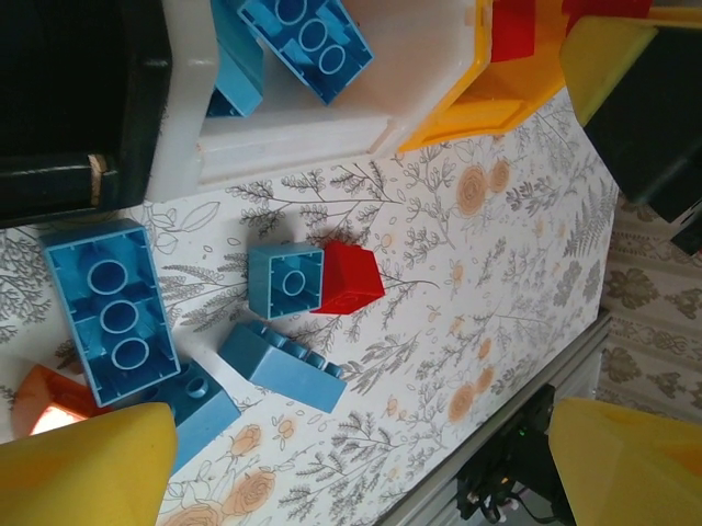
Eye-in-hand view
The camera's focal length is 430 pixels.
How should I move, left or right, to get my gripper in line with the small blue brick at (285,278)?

left

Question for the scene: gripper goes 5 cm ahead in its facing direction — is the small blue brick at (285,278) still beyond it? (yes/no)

yes

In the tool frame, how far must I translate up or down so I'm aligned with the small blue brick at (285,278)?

2.4 cm down

